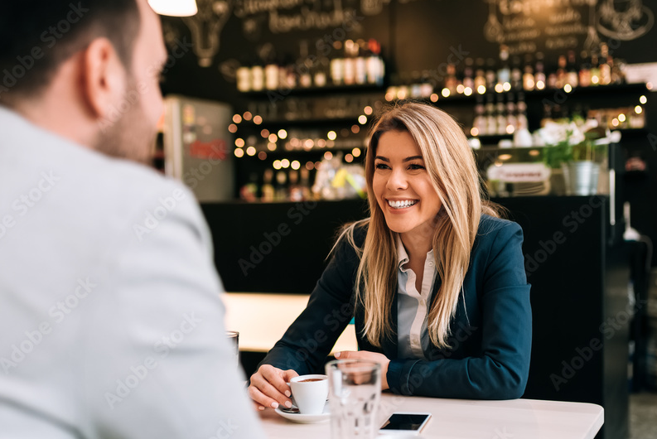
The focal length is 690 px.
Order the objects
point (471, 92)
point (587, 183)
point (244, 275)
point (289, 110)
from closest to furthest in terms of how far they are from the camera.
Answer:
point (587, 183), point (244, 275), point (471, 92), point (289, 110)

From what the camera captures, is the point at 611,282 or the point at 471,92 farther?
the point at 471,92

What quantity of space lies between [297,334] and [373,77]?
435 centimetres

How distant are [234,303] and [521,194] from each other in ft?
5.03

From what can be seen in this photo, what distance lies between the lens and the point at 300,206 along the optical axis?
3324 millimetres

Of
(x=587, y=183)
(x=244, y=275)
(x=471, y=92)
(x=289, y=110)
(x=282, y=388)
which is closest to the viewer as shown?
(x=282, y=388)

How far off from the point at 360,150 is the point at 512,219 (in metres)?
3.14

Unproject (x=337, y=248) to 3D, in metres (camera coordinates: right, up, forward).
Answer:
(0.03, -0.08, 2.06)

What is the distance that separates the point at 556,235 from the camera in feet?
9.21

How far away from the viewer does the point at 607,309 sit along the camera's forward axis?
2.86 meters

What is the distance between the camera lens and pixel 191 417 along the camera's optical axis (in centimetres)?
54

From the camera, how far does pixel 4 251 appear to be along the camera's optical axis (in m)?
0.55

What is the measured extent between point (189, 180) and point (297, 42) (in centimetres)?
163

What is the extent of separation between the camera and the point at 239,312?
3517mm

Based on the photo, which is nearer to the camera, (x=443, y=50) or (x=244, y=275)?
(x=244, y=275)

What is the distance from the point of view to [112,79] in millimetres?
629

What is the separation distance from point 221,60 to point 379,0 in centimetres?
174

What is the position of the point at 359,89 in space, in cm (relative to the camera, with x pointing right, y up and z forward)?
(28, 115, 612)

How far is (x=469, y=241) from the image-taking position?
6.02 feet

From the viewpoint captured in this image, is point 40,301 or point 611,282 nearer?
point 40,301

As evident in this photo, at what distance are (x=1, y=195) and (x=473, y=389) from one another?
3.75ft

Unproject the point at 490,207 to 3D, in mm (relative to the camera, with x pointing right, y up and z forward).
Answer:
(507, 38, 2142)

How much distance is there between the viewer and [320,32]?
6413mm
